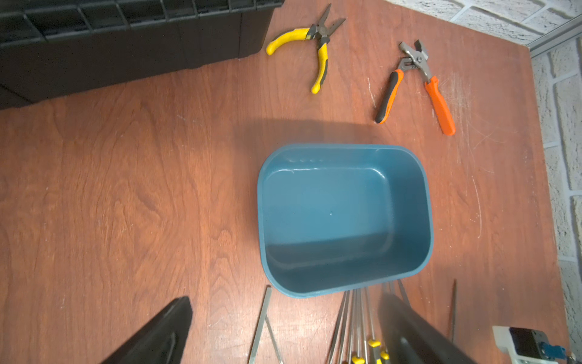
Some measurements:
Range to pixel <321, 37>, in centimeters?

It's roughly 33.7 centimeters from the lens.

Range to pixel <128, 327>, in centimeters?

It's roughly 23.4 centimeters from the lens.

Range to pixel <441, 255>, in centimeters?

It's roughly 37.1 centimeters from the lens.

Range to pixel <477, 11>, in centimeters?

It's roughly 45.4 centimeters from the lens.

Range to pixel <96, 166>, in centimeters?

It's roughly 24.1 centimeters from the lens.

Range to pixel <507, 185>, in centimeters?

It's roughly 44.3 centimeters from the lens.

